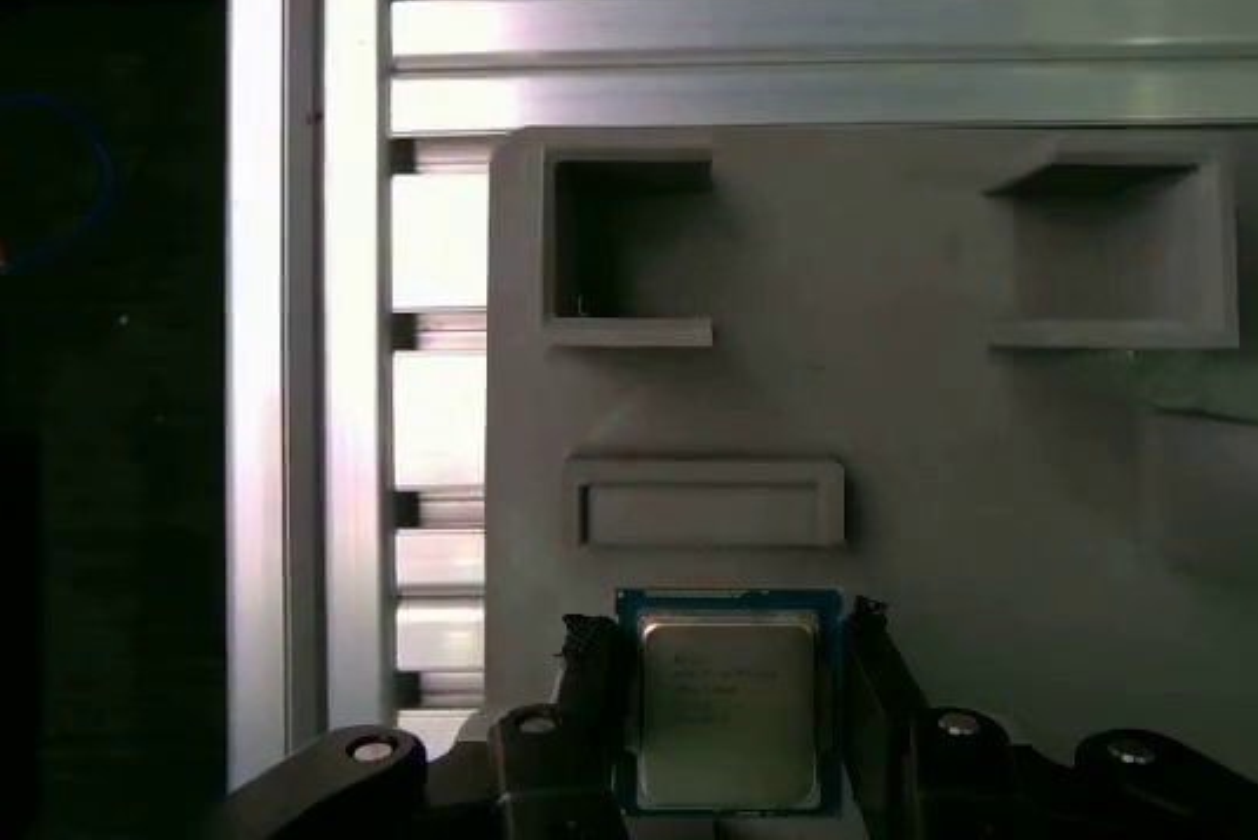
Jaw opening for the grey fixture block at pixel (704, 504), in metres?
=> 0.018
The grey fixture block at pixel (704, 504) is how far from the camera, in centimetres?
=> 19.2
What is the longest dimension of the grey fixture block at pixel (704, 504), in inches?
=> 2.2
